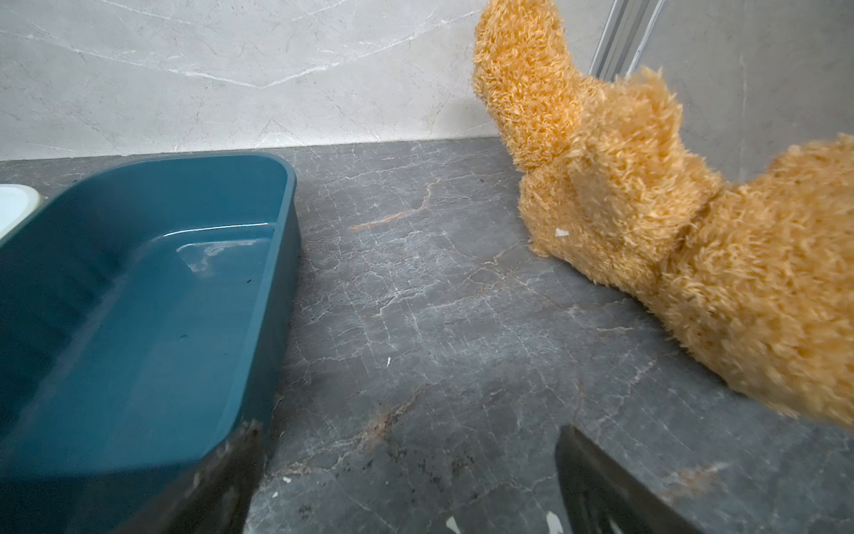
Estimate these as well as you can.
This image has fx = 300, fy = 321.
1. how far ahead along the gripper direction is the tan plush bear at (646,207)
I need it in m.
0.082
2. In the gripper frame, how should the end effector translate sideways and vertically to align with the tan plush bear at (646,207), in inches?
right: 4.5, then up: 1.8
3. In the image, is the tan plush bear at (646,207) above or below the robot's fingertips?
above
